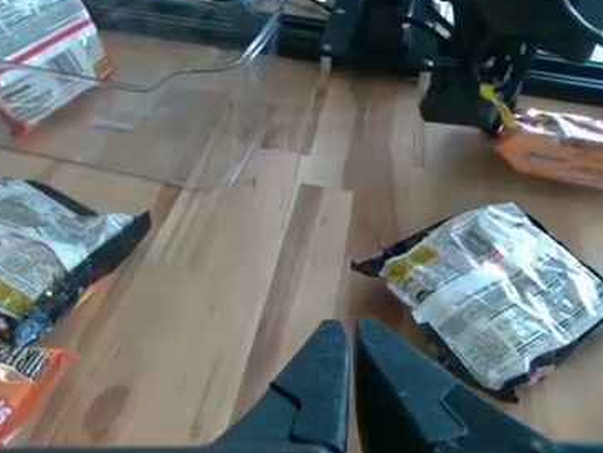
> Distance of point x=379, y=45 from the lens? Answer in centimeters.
58.5 centimeters
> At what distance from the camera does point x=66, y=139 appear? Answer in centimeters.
43.2 centimeters
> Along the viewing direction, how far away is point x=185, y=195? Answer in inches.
16.3 inches
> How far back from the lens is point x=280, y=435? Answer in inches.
2.4 inches
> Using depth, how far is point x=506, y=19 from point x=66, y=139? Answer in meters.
0.334 meters
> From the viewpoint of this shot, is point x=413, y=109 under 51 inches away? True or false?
true
